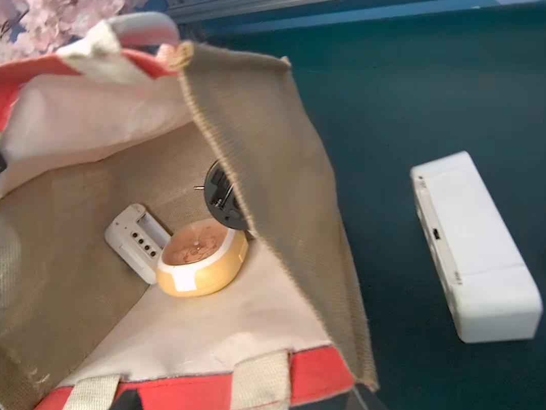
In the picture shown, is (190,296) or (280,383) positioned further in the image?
(190,296)

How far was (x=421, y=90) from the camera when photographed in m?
0.505

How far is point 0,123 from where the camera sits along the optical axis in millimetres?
220

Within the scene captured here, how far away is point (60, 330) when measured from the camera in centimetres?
29.4

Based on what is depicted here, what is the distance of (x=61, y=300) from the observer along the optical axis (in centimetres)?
30.0

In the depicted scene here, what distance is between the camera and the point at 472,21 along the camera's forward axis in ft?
1.816

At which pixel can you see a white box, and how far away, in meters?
(475, 250), 0.275 meters

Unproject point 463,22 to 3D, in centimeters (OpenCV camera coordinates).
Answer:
(27.4, -24.8, 56.0)

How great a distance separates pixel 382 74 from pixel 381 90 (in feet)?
0.126

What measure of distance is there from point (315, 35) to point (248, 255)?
1.638 ft

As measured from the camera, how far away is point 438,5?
0.592m

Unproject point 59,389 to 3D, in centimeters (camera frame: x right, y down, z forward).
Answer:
(-18.7, 15.1, 27.0)

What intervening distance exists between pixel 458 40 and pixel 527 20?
0.077 meters

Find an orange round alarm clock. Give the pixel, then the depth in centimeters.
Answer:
(201,259), 34.4 centimeters

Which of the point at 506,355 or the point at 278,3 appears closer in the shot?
the point at 506,355

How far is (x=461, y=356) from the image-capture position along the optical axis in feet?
0.957

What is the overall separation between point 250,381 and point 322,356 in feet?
0.159

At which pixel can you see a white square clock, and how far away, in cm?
(136, 239), 36.4 cm

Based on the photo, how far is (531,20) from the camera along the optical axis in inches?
19.97

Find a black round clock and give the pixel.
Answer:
(223, 193)

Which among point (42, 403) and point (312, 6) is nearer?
point (42, 403)
